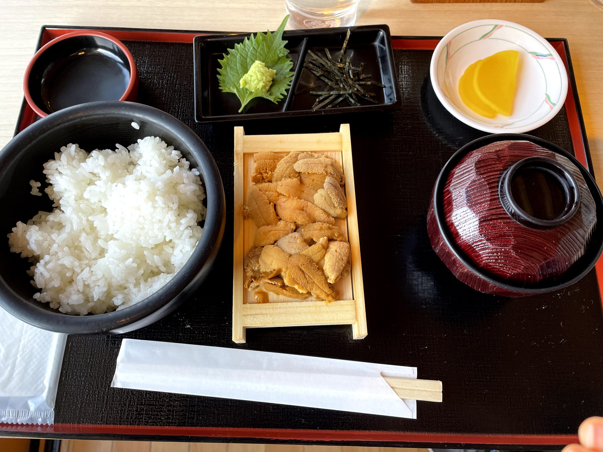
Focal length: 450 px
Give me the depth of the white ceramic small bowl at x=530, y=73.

37.3 cm

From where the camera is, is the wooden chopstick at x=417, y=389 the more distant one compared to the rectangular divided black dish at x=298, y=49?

Nope

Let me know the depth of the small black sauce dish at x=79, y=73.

34.8 cm

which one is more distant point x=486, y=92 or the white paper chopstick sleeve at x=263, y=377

Point x=486, y=92

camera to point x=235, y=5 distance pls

40.8 cm

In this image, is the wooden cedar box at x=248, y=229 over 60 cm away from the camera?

Nope

